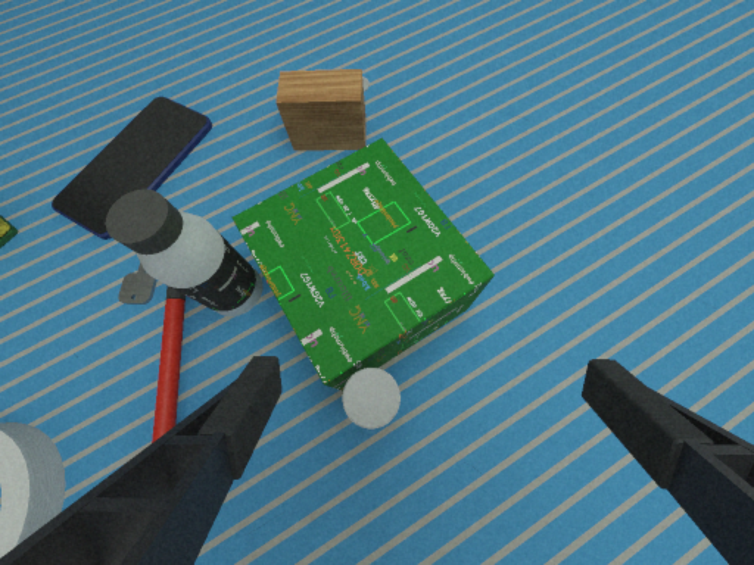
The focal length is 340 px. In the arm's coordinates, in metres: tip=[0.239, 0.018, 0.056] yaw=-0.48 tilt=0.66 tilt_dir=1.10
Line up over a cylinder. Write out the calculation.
Cylinder: pixel (371, 398)
Spot straight below the gripper: (406, 393)
Error right in the image ≈ -0.021 m
Error up in the image ≈ -0.005 m
Image right, in the arm's axes = (cos(yaw), sin(yaw)) = (cos(-0.48), sin(-0.48)) = (0.887, -0.462)
Image up, in the arm's axes = (-sin(yaw), cos(yaw)) = (0.462, 0.887)
Move = error right × image right + error up × image up = -0.021 × (0.887, -0.462) + (-0.005) × (0.462, 0.887) = (-0.021, 0.005) m
New position = tip + move = (0.239, 0.018) + (-0.021, 0.005) = (0.218, 0.023) m
Length of the move = √((-0.021)² + 0.005²) = 0.022 m
Lined up already (within 0.02 m)? 0.022 ≥ 0.02, so no
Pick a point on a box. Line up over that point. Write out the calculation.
Box: pixel (361, 261)
Spot straight below the gripper: (406, 393)
Error right in the image ≈ -0.028 m
Error up in the image ≈ 0.068 m
Image right, in the arm's axes = (cos(yaw), sin(yaw)) = (cos(-0.48), sin(-0.48)) = (0.887, -0.462)
Image up, in the arm's axes = (-sin(yaw), cos(yaw)) = (0.462, 0.887)
Move = error right × image right + error up × image up = -0.028 × (0.887, -0.462) + 0.068 × (0.462, 0.887) = (0.007, 0.073) m
New position = tip + move = (0.239, 0.018) + (0.007, 0.073) = (0.246, 0.091) m
Length of the move = √(0.007² + 0.073²) = 0.073 m
Lined up already (within 0.02 m)? 0.073 ≥ 0.02, so no
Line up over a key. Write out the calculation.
Key: pixel (137, 287)
Spot straight below the gripper: (406, 393)
Error right in the image ≈ -0.211 m
Error up in the image ≈ 0.077 m
Image right, in the arm's axes = (cos(yaw), sin(yaw)) = (cos(-0.48), sin(-0.48)) = (0.887, -0.462)
Image up, in the arm's axes = (-sin(yaw), cos(yaw)) = (0.462, 0.887)
Move = error right × image right + error up × image up = -0.211 × (0.887, -0.462) + 0.077 × (0.462, 0.887) = (-0.152, 0.166) m
New position = tip + move = (0.239, 0.018) + (-0.152, 0.166) = (0.087, 0.184) m
Length of the move = √((-0.152)² + 0.166²) = 0.225 m
Lined up already (within 0.02 m)? 0.225 ≥ 0.02, so no
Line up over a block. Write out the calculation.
Block: pixel (323, 109)
Spot straight below the gripper: (406, 393)
Error right in the image ≈ -0.065 m
Error up in the image ≈ 0.212 m
Image right, in the arm's axes = (cos(yaw), sin(yaw)) = (cos(-0.48), sin(-0.48)) = (0.887, -0.462)
Image up, in the arm's axes = (-sin(yaw), cos(yaw)) = (0.462, 0.887)
Move = error right × image right + error up × image up = -0.065 × (0.887, -0.462) + 0.212 × (0.462, 0.887) = (0.040, 0.218) m
New position = tip + move = (0.239, 0.018) + (0.040, 0.218) = (0.279, 0.236) m
Length of the move = √(0.040² + 0.218²) = 0.222 m
Lined up already (within 0.02 m)? 0.222 ≥ 0.02, so no
